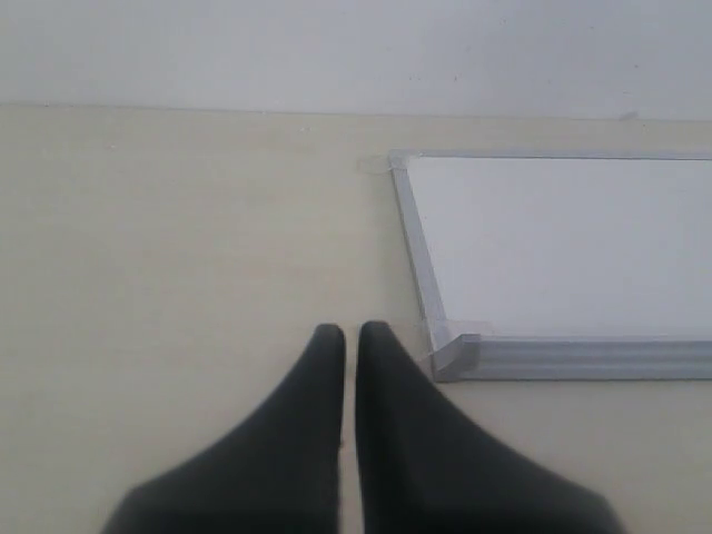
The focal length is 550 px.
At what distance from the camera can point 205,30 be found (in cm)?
59.2

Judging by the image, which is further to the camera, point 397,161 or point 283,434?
point 397,161

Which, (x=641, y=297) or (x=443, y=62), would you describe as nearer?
(x=641, y=297)

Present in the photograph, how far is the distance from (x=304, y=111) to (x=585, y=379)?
0.447 meters

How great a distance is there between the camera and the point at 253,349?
1.154 ft

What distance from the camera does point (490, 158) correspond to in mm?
581

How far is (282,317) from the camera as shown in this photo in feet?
1.238

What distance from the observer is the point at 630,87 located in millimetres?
650

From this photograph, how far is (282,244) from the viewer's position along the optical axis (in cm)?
44.6

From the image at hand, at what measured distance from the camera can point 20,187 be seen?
0.501 m

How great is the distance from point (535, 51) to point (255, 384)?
49.1 cm

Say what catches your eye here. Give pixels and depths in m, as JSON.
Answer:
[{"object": "whiteboard", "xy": [579, 246], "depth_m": 0.455}]

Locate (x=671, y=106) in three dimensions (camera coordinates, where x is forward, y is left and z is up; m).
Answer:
(0.668, -0.383, 0.164)

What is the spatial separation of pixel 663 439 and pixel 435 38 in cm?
45.3

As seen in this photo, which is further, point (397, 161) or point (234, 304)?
point (397, 161)

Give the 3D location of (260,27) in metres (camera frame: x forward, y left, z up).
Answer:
(0.591, 0.100, 0.231)

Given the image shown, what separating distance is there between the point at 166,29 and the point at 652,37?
0.530 m

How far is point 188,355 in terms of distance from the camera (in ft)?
1.137
